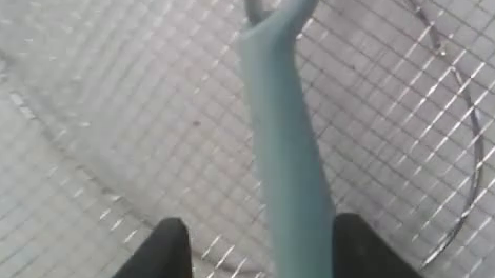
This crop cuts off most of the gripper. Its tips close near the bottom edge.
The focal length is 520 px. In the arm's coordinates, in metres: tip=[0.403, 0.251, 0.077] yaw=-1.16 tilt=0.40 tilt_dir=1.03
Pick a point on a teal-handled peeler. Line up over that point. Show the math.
Teal-handled peeler: pixel (284, 145)
Where the gripper would land: (277, 240)
Offset right in the image ≈ 0.001 m
Offset up in the image ≈ 0.027 m
Image right, in the arm's axes = (cos(yaw), sin(yaw)) = (cos(-1.16), sin(-1.16)) = (0.399, -0.917)
Image up, in the arm's axes = (-sin(yaw), cos(yaw)) = (0.917, 0.399)
Move = offset right × image right + offset up × image up = 0.001 × (0.399, -0.917) + 0.027 × (0.917, 0.399) = (0.025, 0.010) m
Goal = tip + move = (0.403, 0.251) + (0.025, 0.010) = (0.428, 0.261) m
Distance to move = √(0.025² + 0.010²) = 0.027 m
Already lined up (within 0.02 m)? 0.027 ≥ 0.02, so no
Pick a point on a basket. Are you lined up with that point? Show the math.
Basket: pixel (74, 52)
Where the gripper would land: (277, 240)
Offset right in the image ≈ -0.085 m
Offset up in the image ≈ 0.057 m
Image right, in the arm's axes = (cos(yaw), sin(yaw)) = (cos(-1.16), sin(-1.16)) = (0.399, -0.917)
Image up, in the arm's axes = (-sin(yaw), cos(yaw)) = (0.917, 0.399)
Move = offset right × image right + offset up × image up = -0.085 × (0.399, -0.917) + 0.057 × (0.917, 0.399) = (0.018, 0.101) m
Goal = tip + move = (0.403, 0.251) + (0.018, 0.101) = (0.421, 0.352) m
Distance to move = √(0.018² + 0.101²) = 0.103 m
Lined up (within 0.02 m)? 0.103 ≥ 0.02, so no
